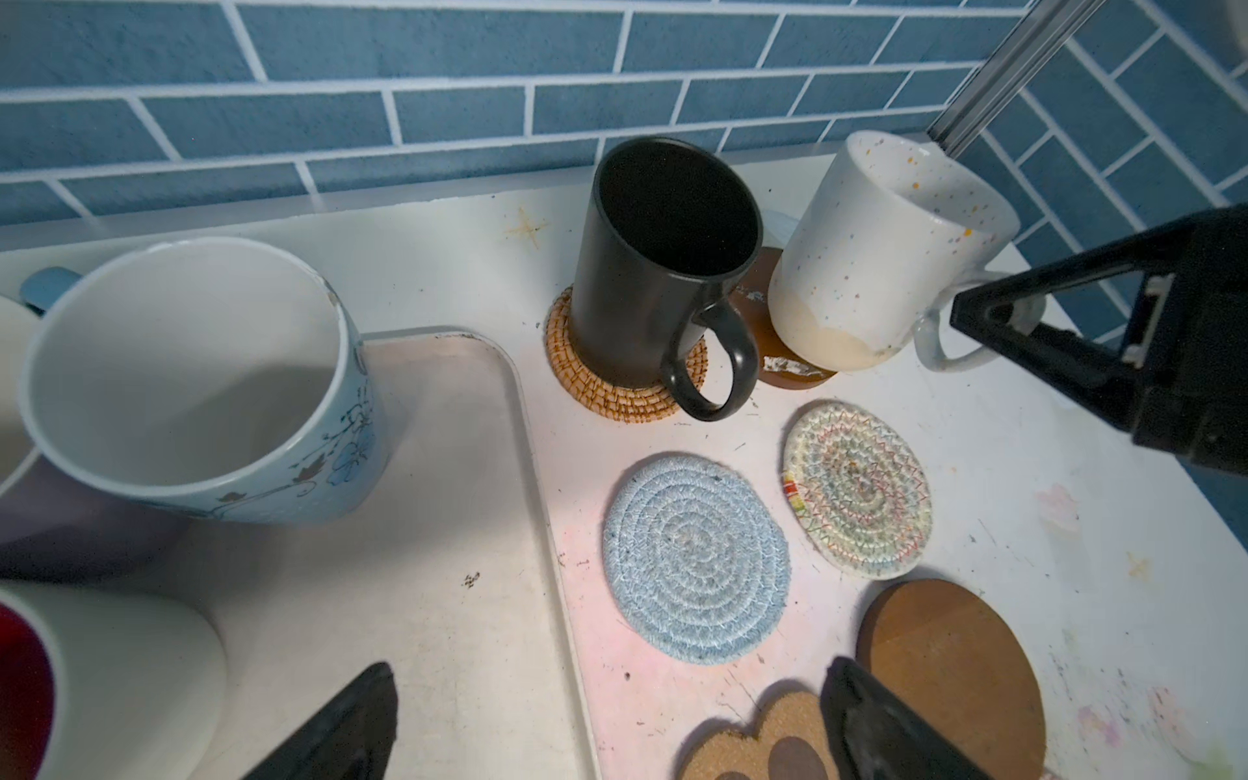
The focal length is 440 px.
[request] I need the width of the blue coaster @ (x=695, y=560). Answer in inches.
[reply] ~4.1 in.
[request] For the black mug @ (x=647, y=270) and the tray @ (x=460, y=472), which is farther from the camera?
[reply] The tray.
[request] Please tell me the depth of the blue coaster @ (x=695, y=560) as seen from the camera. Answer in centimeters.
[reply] ~24.4 cm.
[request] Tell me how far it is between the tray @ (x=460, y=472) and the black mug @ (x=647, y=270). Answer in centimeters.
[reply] ~13.9 cm.
